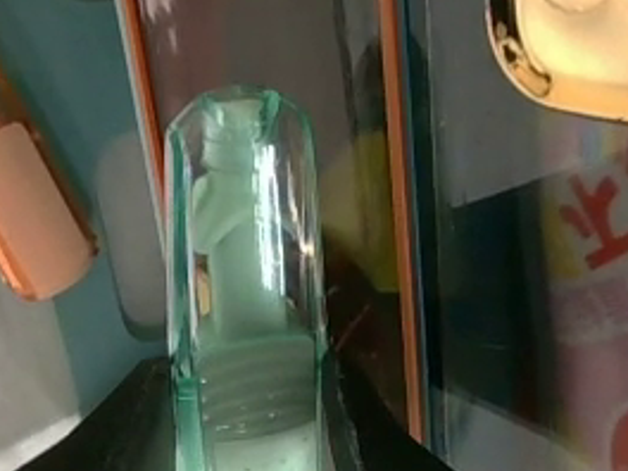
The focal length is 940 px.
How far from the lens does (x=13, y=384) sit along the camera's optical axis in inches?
10.87

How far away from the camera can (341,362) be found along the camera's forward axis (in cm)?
13.7

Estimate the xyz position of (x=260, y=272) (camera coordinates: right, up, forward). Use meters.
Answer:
(-0.008, -0.005, 0.137)

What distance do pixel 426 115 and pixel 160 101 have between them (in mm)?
72

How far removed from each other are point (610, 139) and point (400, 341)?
0.174 ft

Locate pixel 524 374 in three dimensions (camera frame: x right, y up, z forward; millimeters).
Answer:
(30, -20, 133)

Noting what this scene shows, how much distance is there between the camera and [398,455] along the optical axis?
99 mm

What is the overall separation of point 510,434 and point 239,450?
4.1 cm

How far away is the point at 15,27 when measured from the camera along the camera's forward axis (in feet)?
0.804

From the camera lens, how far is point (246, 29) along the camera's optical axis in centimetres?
14.8

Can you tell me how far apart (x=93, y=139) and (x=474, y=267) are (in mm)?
165

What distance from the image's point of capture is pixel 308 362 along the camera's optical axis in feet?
0.466

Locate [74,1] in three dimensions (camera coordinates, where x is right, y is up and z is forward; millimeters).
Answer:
(-65, 63, 253)

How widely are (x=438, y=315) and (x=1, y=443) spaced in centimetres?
18.7

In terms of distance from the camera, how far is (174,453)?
0.131 metres

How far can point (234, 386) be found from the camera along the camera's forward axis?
5.52 inches

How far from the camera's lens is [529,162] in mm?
115
